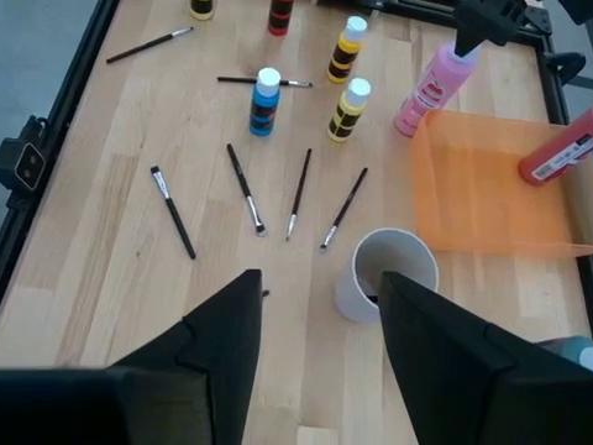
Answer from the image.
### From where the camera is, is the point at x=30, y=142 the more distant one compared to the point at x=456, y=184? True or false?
false

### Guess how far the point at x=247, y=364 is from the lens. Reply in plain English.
The point at x=247, y=364 lies at roughly 8.7 centimeters from the camera.

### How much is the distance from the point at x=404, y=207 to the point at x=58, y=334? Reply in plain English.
The direct distance between the point at x=404, y=207 and the point at x=58, y=334 works out to 44.7 centimeters.

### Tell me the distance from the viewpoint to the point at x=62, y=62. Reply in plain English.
The estimated depth of the point at x=62, y=62 from the camera is 152.6 centimeters.

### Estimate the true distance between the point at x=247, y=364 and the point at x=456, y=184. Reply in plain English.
The point at x=247, y=364 and the point at x=456, y=184 are 56.3 centimeters apart.

